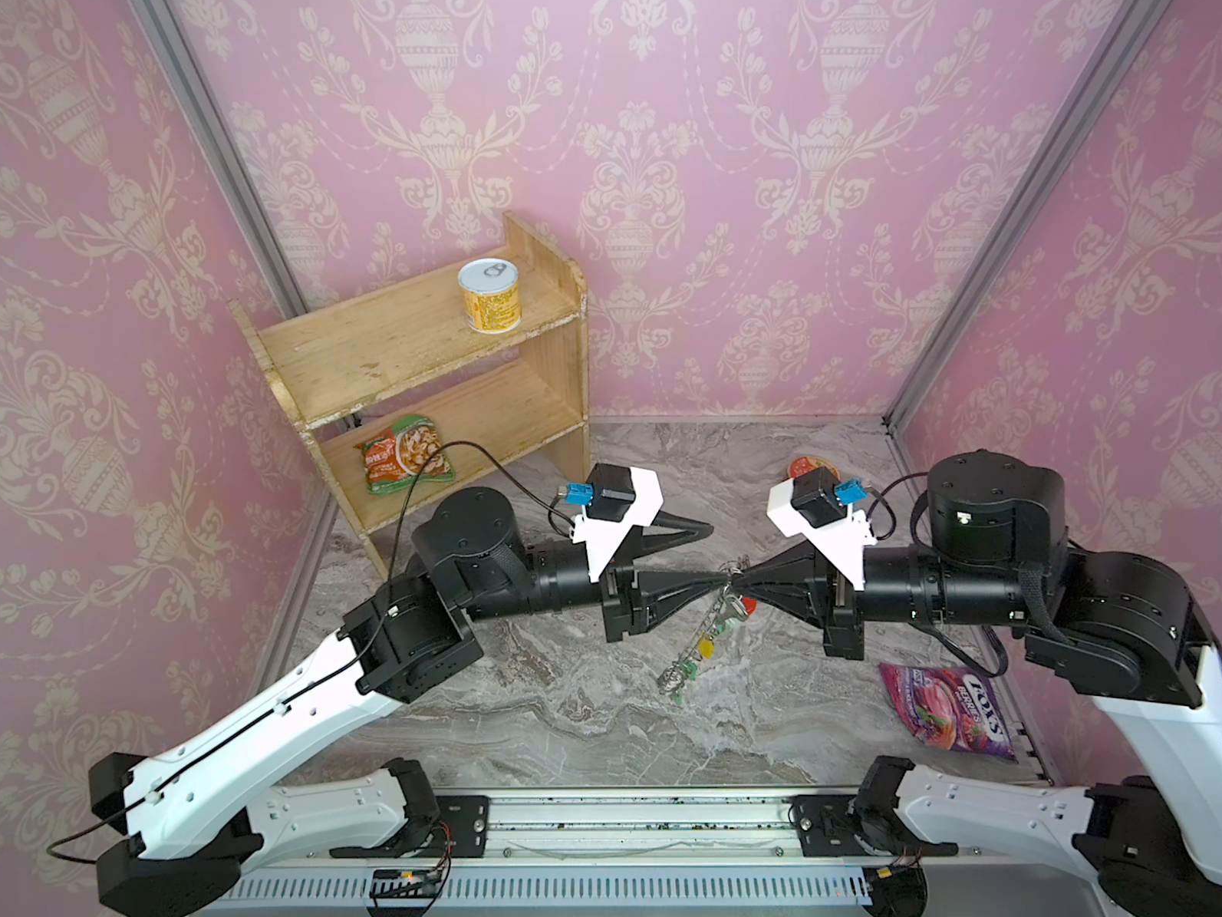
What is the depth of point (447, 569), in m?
0.379
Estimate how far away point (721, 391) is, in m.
1.207
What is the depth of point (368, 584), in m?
0.987
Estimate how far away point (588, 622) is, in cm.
93.5
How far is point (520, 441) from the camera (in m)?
0.913
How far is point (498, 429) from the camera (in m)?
0.926
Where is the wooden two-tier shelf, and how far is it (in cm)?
(412, 394), 68.9 cm
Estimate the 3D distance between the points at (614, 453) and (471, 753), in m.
0.620
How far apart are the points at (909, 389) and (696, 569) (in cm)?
61.7
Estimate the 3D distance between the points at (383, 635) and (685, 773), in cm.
55.1
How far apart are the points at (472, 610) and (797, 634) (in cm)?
65.6
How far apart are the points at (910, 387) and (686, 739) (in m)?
0.850
